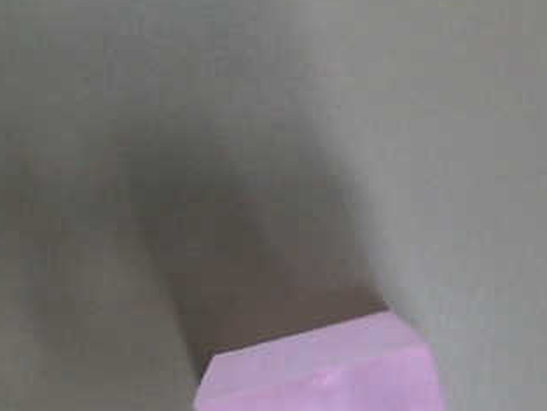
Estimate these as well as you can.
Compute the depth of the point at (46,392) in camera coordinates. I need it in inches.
~8.9 in
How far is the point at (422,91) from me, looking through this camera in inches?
~9.1 in
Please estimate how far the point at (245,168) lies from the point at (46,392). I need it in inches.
~4.0 in
